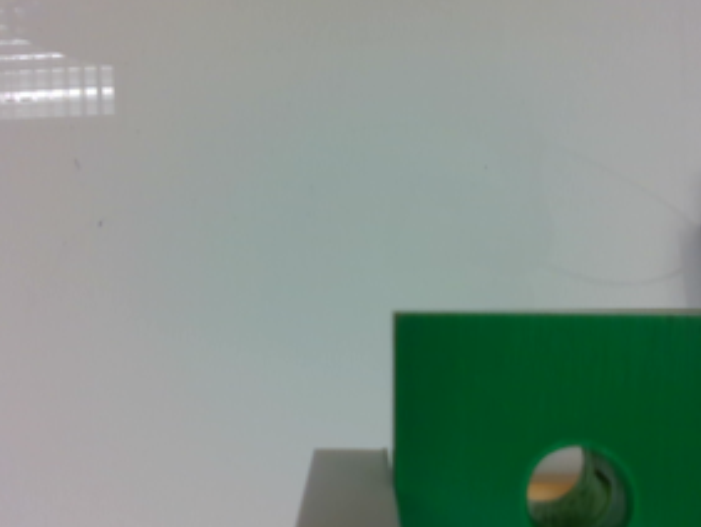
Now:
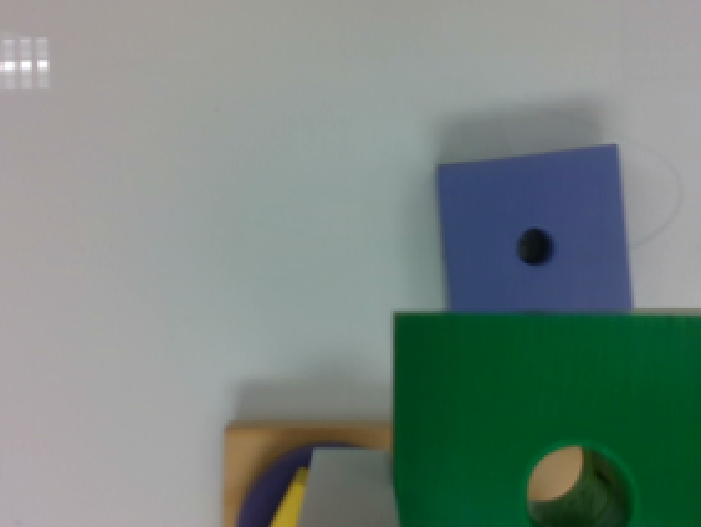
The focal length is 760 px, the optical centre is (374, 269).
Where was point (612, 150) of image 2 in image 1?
out of view
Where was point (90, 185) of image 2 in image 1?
[365, 245]
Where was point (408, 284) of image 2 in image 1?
hidden
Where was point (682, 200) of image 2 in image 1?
out of view
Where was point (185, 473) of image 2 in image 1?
out of view
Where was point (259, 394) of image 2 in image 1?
hidden
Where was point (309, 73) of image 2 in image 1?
[578, 134]
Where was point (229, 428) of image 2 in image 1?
hidden
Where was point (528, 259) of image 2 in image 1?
out of view
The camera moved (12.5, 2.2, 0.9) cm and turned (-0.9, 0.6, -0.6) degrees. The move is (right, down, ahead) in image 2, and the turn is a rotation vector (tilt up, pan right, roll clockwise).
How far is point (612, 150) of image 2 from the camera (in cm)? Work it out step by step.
In image 1: out of view, so can't triangulate
Depth by eye ≈ 32.9 cm
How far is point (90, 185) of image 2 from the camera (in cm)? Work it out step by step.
In image 1: (365, 245)
Lens distortion: small
Corrected for the turn = (365, 245) rotated by (0.9, -0.6, 0.6) degrees = (357, 233)
Disparity in x = 357 − 90 = 267 px
Pixels from centre = 357 − 374 = -17 px
Depth = (focal length × move right − pixels from centre × move ahead) ÷ disparity = (760 × 12.5 − (-17) × 0.9) ÷ 267 = (9500 − (-15.3)) ÷ 267 = 9515.3 ÷ 267 = 35.6 cm
